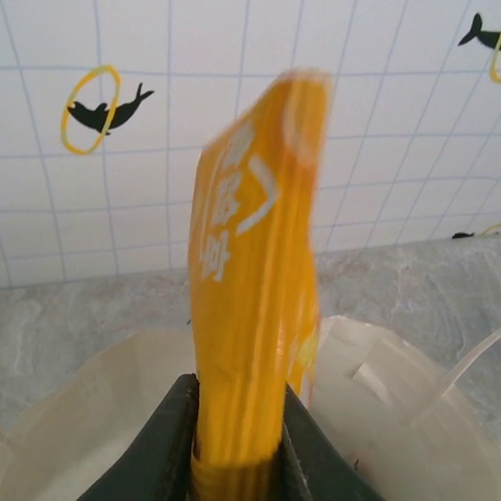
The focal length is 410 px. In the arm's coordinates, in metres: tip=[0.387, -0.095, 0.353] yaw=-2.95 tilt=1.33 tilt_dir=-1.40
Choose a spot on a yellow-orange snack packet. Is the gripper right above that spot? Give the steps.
Yellow-orange snack packet: at (254, 302)
Spot straight below the gripper: (229, 393)
Offset right in the image ~ 0.000 m
Offset up in the image ~ -0.004 m
Image right, in the arm's axes = (cos(yaw), sin(yaw)) = (cos(-2.95), sin(-2.95)) = (-0.982, -0.190)
Image up, in the arm's axes = (-sin(yaw), cos(yaw)) = (0.190, -0.982)
Move = offset right * image right + offset up * image up = 0.000 * (-0.982, -0.190) + (-0.004) * (0.190, -0.982) = (-0.001, 0.004) m
New position = tip + move = (0.387, -0.095) + (-0.001, 0.004) = (0.386, -0.091) m
Distance to move = sqrt((-0.001)**2 + 0.004**2) = 0.004 m
Lined up (within 0.02 m)? 0.004 < 0.02, so yes
